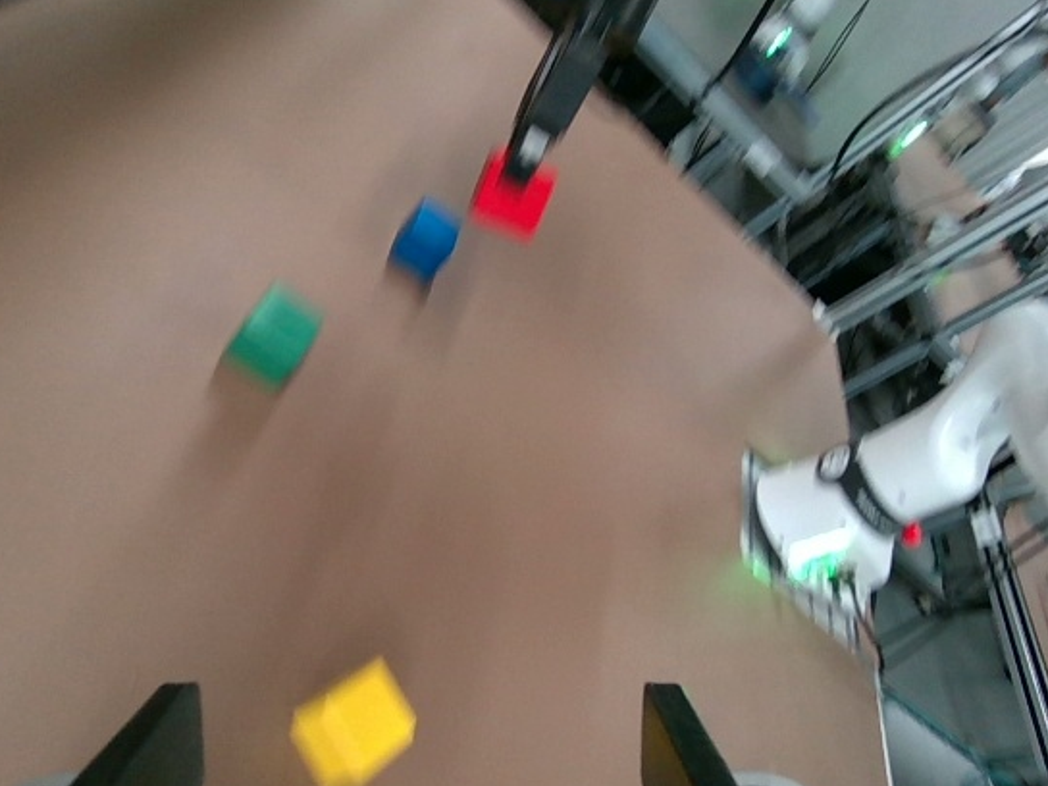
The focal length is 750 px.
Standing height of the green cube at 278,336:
6 centimetres
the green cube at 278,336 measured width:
5 centimetres
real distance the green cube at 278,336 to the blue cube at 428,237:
24 centimetres
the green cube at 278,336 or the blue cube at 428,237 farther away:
The blue cube
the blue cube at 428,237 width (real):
5 centimetres
